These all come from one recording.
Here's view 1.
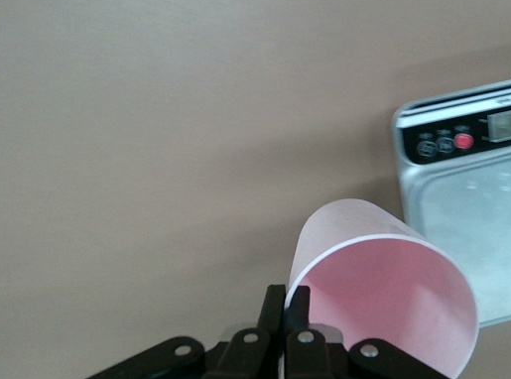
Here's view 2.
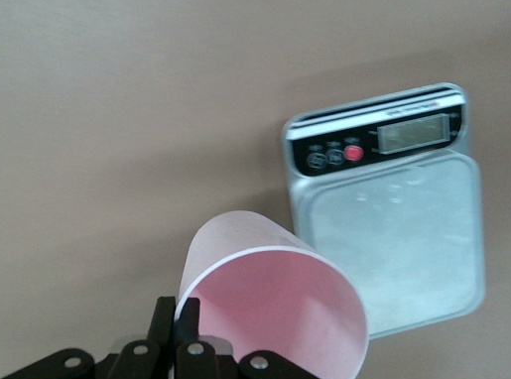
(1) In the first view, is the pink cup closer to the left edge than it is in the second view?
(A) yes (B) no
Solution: B
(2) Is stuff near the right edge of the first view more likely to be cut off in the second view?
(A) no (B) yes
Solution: A
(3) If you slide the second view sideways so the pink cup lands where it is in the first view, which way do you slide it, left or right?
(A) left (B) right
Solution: B
